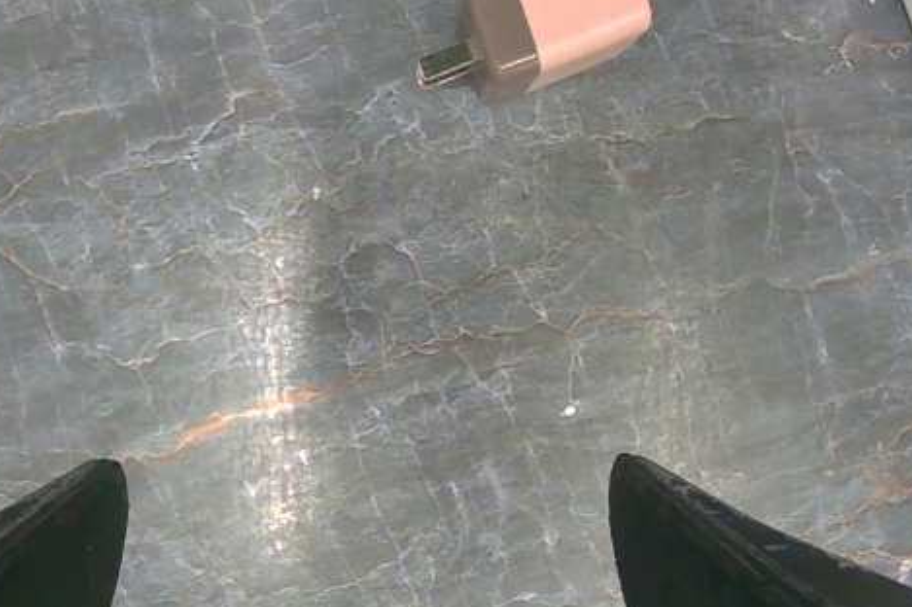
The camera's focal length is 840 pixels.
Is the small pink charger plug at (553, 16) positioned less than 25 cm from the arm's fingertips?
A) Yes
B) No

A)

